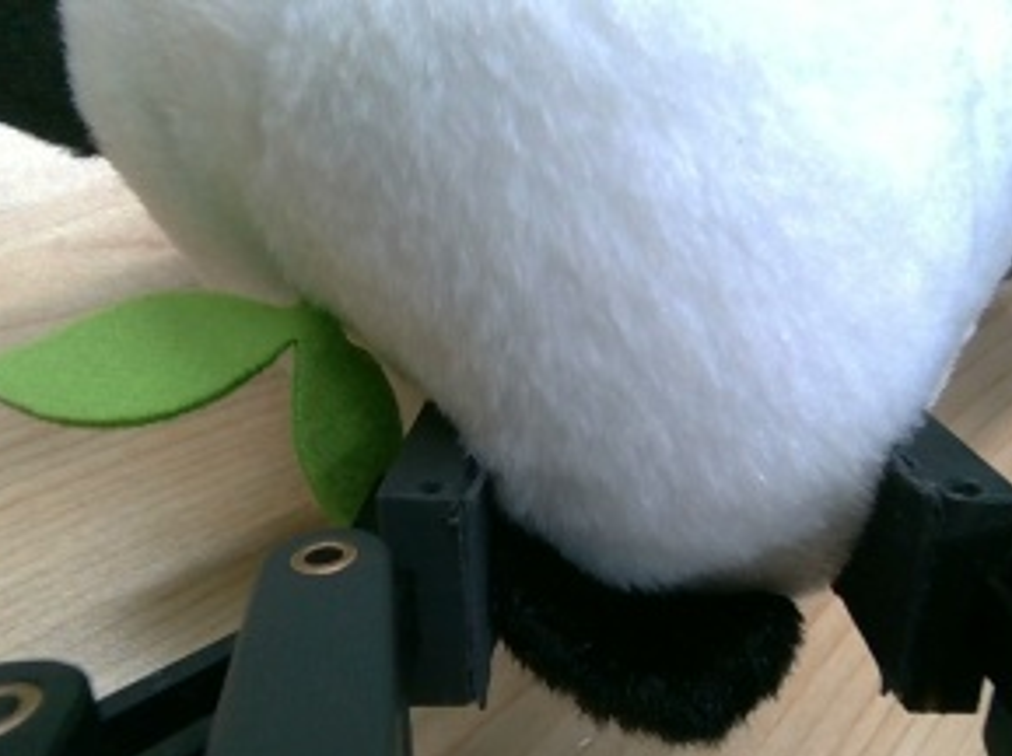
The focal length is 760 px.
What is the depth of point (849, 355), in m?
0.087
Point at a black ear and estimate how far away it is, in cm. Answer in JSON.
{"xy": [670, 659], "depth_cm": 7.8}
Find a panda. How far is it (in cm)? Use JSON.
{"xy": [663, 218], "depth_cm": 8.0}
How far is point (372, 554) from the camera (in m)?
0.072
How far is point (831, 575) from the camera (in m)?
0.089
